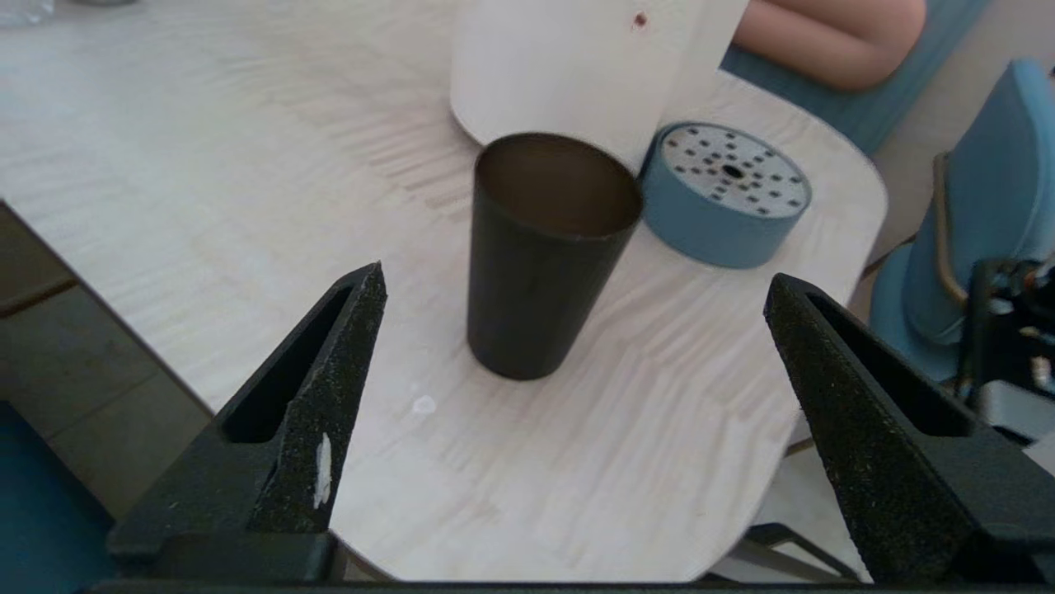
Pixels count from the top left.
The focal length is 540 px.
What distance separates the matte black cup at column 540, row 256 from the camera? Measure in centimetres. Approximately 23.9 cm.
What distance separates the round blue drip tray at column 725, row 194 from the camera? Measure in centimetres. Approximately 39.7 cm.
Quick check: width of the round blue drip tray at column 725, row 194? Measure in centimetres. Approximately 12.1 cm.
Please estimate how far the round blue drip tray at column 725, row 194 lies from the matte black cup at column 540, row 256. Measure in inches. Approximately 8.6 in.
